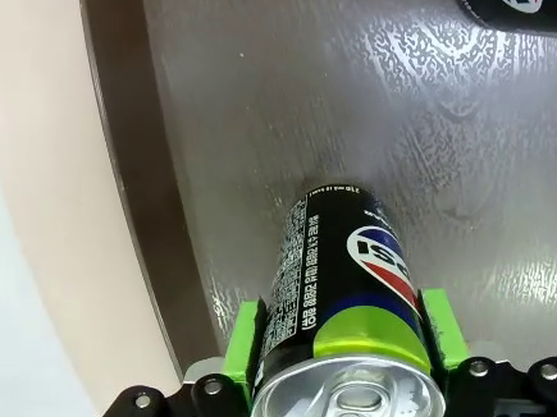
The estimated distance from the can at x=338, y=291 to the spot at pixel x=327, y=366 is 27 millimetres.
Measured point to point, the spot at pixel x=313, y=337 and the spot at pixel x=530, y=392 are 55 millimetres apart.
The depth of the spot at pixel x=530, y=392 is 90 millimetres.
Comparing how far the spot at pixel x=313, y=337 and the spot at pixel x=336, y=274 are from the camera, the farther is the spot at pixel x=336, y=274.
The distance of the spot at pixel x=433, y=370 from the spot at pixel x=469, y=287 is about 137 millimetres.
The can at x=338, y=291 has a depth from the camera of 130 millimetres.
